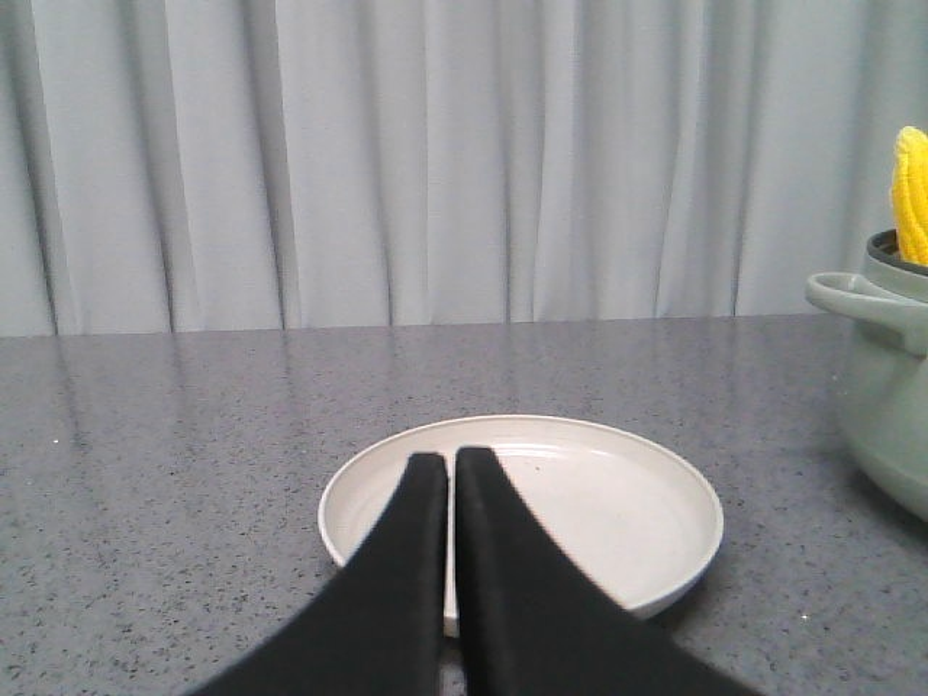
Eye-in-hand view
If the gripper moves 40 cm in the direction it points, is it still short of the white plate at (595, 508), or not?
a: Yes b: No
b
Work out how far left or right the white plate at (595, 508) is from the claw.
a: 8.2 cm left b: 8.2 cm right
b
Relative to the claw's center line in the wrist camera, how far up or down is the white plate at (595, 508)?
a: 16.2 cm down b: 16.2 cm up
a
